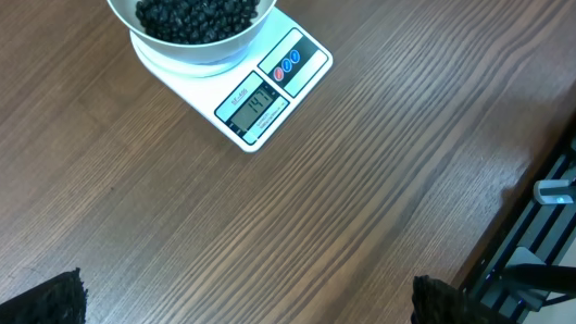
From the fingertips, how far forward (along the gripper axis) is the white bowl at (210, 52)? 265 mm
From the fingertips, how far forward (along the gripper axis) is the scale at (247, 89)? 313 mm
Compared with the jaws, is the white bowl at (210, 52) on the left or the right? Left
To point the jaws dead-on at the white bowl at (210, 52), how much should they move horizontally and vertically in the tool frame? Left 42 mm and up 25 mm
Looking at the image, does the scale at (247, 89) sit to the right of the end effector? No
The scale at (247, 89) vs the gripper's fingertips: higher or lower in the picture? Higher
